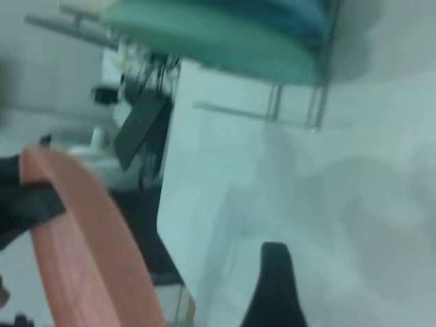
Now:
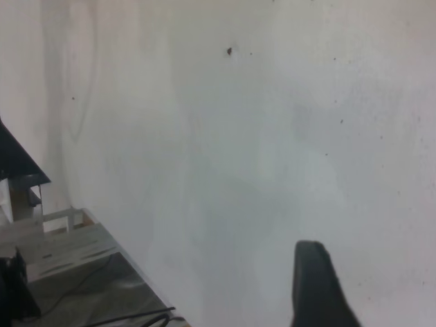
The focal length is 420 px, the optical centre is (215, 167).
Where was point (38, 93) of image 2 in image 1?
[205, 217]
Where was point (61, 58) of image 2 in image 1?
[240, 194]
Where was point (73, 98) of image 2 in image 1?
[242, 232]
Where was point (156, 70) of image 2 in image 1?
[350, 234]
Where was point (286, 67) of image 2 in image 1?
out of view
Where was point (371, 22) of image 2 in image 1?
out of view
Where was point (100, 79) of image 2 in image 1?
[279, 223]
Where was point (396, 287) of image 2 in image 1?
out of view
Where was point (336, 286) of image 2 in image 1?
on the gripper
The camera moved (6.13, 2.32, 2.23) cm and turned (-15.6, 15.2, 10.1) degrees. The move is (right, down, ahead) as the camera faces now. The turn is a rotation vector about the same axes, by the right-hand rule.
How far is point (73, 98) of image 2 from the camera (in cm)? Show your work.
Same point in image 1: (242, 232)
Lens distortion: small
Without the rotation = (242, 232) rotated by (15.6, -15.2, -10.1) degrees = (130, 121)
Disparity in x = 130 - 73 = 57 px
Pixels from centre = 130 - 215 = -85 px
Depth = (focal length * move right - pixels from centre * move ahead) / disparity = (420 * 6.13 - (-85) * 2.23) / 57 = (2574.6 - (-189.55)) / 57 = 2764.15 / 57 = 48.5 cm
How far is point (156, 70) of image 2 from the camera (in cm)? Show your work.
Same point in image 1: (350, 234)
Lens distortion: small
Without the rotation = (350, 234) rotated by (15.6, -15.2, -10.1) degrees = (233, 104)
Disparity in x = 233 - 156 = 77 px
Pixels from centre = 233 - 215 = 18 px
Depth = (focal length * move right - pixels from centre * move ahead) / disparity = (420 * 6.13 - 18 * 2.23) / 77 = (2574.6 - 40.14) / 77 = 2534.46 / 77 = 32.9 cm
